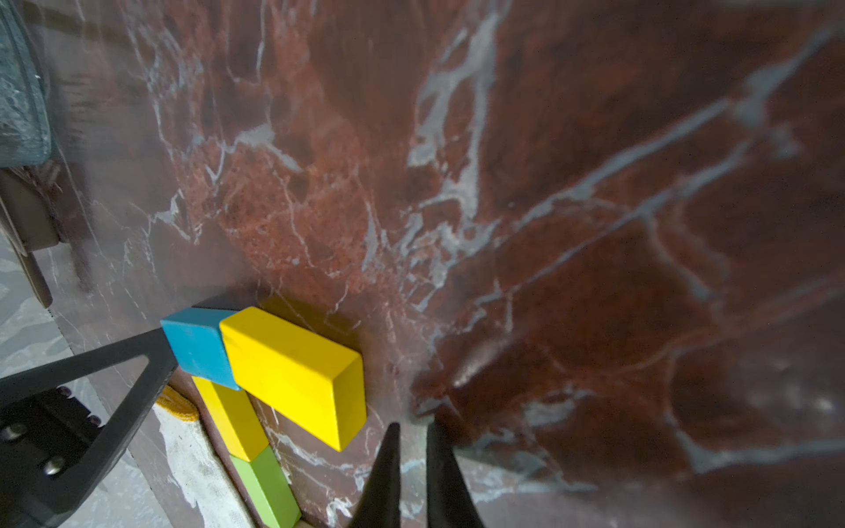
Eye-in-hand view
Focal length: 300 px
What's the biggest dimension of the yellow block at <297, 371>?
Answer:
2.6 in
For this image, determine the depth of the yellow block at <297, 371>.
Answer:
3.9 in
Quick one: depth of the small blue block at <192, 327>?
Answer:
5.3 in
